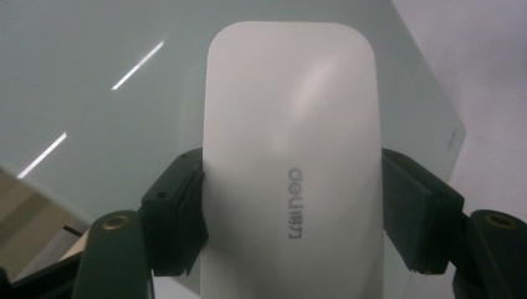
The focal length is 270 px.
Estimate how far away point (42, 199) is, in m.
1.080
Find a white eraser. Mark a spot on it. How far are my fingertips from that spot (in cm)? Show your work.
Where the fingertips would meet: at (286, 167), depth ~ 11.4 cm
White eraser: at (293, 183), depth ~ 8.5 cm
Ahead = object depth - fingertip depth = 8.5 - 11.4 = -2.9 cm
Right of the fingertips ~ 0.0 cm
Down from the fingertips ~ 0.3 cm
Total distance = sqrt(ahead**2 + right**2 + down**2) = sqrt((-2.9)**2 + 0.0**2 + 0.3**2) = 2.9 cm
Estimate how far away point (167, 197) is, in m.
0.067
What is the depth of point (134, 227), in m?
0.063
